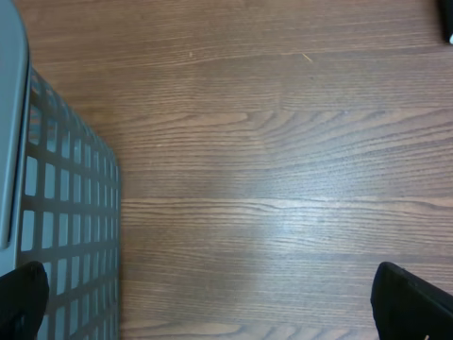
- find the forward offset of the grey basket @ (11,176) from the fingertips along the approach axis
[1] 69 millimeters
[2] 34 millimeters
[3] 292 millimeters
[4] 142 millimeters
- 1
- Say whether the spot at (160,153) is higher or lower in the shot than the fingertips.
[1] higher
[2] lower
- 1
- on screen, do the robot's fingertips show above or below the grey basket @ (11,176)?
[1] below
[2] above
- 1
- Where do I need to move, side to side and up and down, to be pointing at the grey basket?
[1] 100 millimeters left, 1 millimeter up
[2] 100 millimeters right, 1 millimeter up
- 1
